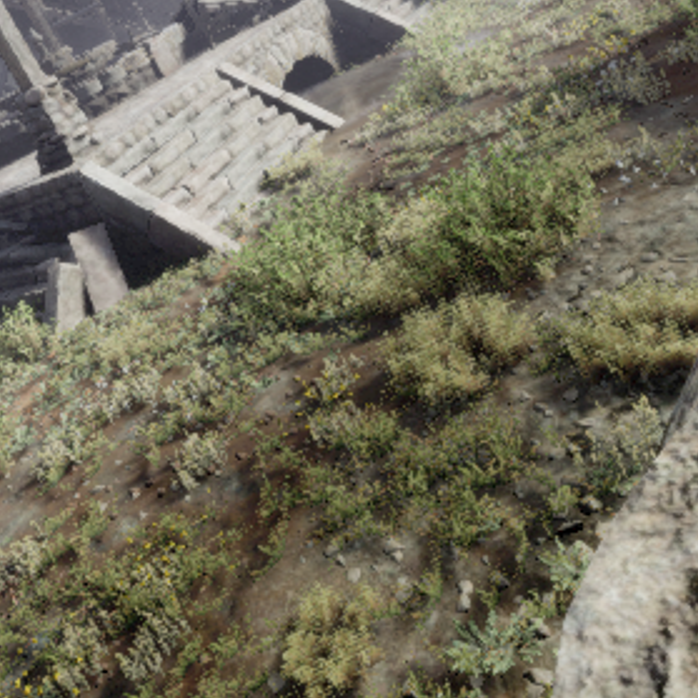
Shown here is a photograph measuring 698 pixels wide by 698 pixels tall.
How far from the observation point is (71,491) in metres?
6.69

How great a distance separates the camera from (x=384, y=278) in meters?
6.83

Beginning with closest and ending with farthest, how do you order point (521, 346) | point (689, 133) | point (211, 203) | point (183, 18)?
point (521, 346)
point (689, 133)
point (211, 203)
point (183, 18)

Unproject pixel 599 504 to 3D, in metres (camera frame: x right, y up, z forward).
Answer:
(1.20, -0.70, 4.43)

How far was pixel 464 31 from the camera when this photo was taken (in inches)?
552

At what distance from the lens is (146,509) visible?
5.64 meters

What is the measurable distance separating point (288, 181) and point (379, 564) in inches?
282

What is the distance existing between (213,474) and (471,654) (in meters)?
2.58

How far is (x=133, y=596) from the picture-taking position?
509 cm

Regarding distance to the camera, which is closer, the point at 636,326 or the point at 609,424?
the point at 609,424

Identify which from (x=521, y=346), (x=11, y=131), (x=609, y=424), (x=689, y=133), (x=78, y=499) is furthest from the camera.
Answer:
(x=11, y=131)

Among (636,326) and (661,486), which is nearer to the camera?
(661,486)

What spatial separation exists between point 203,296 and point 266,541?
13.7 feet

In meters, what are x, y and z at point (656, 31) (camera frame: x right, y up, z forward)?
(3.73, 3.92, 9.75)

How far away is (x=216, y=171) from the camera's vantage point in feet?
36.2

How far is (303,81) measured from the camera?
52.2ft

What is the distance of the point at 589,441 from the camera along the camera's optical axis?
483 centimetres

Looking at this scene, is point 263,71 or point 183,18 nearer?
point 263,71

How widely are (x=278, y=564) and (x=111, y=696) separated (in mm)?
1139

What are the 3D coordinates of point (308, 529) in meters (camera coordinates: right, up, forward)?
(-0.28, -1.03, 5.18)

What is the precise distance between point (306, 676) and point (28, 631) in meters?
2.16

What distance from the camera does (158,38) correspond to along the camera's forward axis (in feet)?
50.0

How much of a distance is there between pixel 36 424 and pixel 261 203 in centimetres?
428
